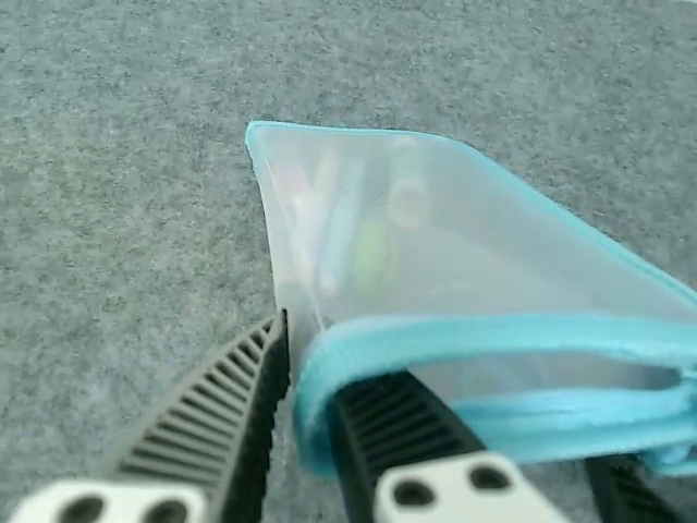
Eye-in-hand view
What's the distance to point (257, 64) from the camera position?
300mm
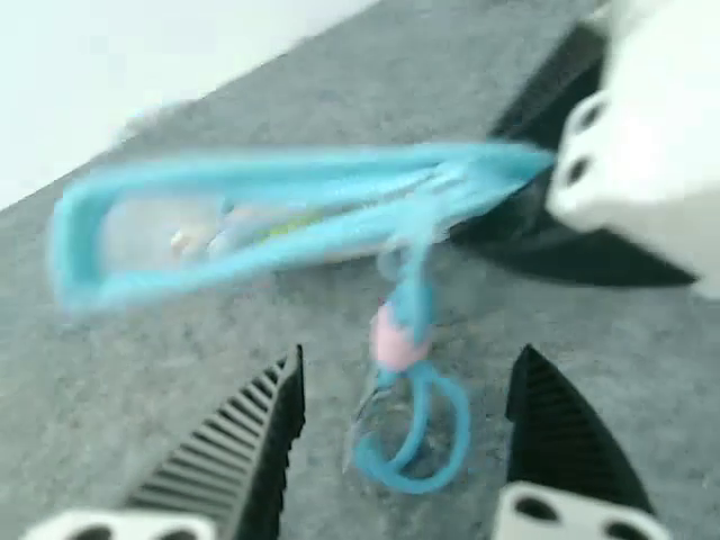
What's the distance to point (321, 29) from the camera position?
386mm
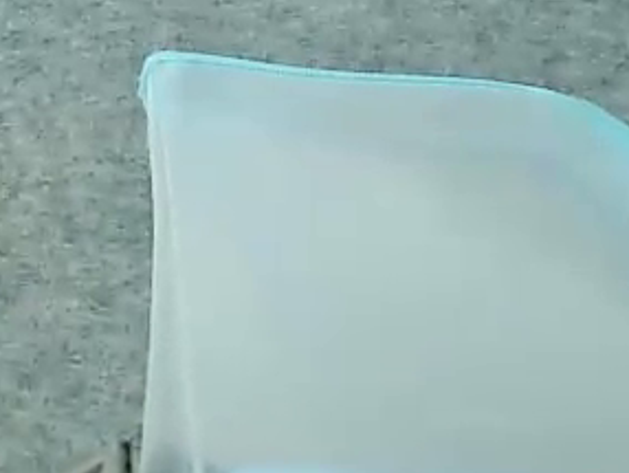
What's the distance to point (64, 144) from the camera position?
266mm
